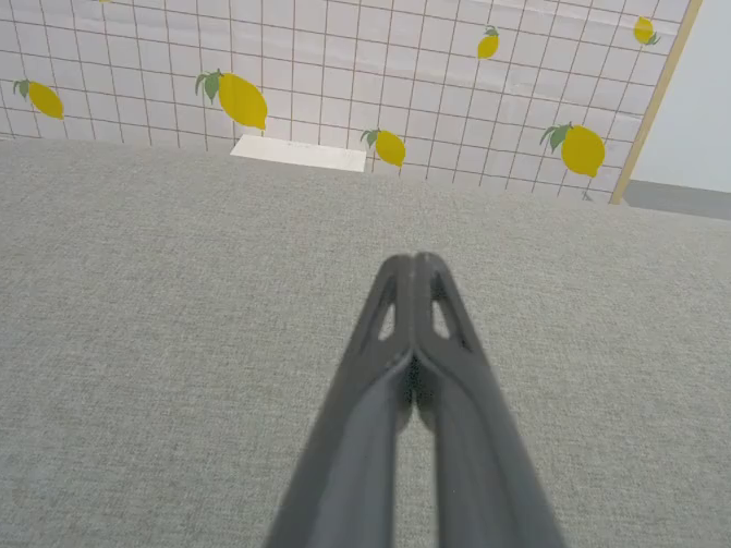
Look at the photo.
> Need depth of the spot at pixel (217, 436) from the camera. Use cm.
About 21.6 cm.
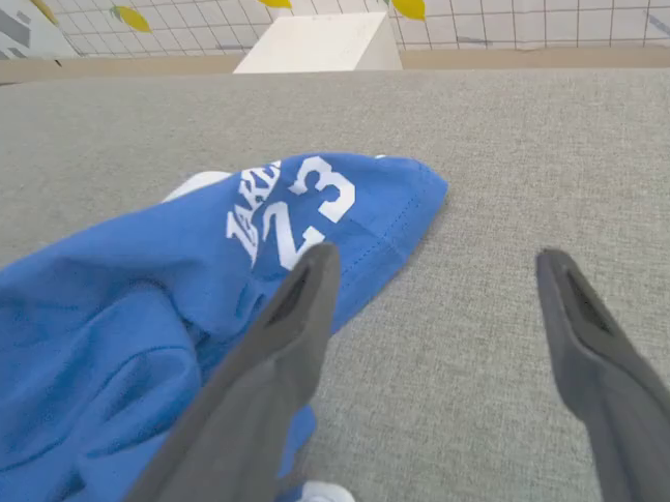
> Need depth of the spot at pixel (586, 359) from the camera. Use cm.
About 7.6 cm.
